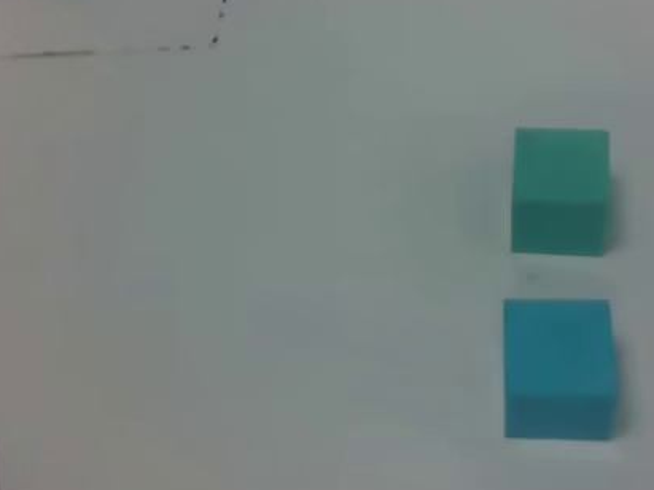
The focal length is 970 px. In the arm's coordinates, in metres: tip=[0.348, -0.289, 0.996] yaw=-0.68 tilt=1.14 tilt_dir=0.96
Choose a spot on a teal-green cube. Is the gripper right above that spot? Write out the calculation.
Teal-green cube: pixel (562, 164)
Going straight down, the gripper lands: below the image
Error right in the image ≈ 0.068 m
Error up in the image ≈ 0.230 m
Image right, in the arm's axes = (cos(yaw), sin(yaw)) = (cos(-0.68), sin(-0.68)) = (0.778, -0.629)
Image up, in the arm's axes = (-sin(yaw), cos(yaw)) = (0.629, 0.778)
Move = error right · image right + error up · image up = 0.068 · (0.778, -0.629) + 0.230 · (0.629, 0.778) = (0.198, 0.136) m
Goal = tip + move = (0.348, -0.289) + (0.198, 0.136) = (0.546, -0.153) m
Length of the move = √(0.198² + 0.136²) = 0.240 m
Lined up (within 0.02 m)? 0.240 ≥ 0.02, so no
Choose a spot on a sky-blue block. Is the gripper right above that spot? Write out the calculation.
Sky-blue block: pixel (559, 342)
Going straight down, the gripper lands: below the image
Error right in the image ≈ 0.054 m
Error up in the image ≈ 0.144 m
Image right, in the arm's axes = (cos(yaw), sin(yaw)) = (cos(-0.68), sin(-0.68)) = (0.778, -0.629)
Image up, in the arm's axes = (-sin(yaw), cos(yaw)) = (0.629, 0.778)
Move = error right · image right + error up · image up = 0.054 · (0.778, -0.629) + 0.144 · (0.629, 0.778) = (0.133, 0.078) m
Goal = tip + move = (0.348, -0.289) + (0.133, 0.078) = (0.481, -0.211) m
Length of the move = √(0.133² + 0.078²) = 0.154 m
Lined up (within 0.02 m)? 0.154 ≥ 0.02, so no
